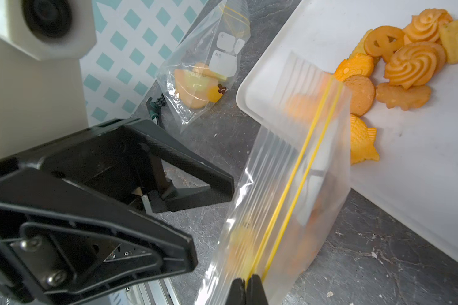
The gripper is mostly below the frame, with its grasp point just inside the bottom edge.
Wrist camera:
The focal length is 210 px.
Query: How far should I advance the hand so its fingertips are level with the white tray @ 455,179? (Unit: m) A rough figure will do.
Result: approx. 0.10 metres
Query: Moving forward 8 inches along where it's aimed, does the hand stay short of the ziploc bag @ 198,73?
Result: yes
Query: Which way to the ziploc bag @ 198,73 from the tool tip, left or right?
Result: left
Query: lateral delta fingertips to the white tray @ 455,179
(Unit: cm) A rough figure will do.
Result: 18 centimetres to the right
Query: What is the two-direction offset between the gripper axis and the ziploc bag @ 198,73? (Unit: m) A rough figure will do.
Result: 0.07 metres to the left; 0.08 metres up
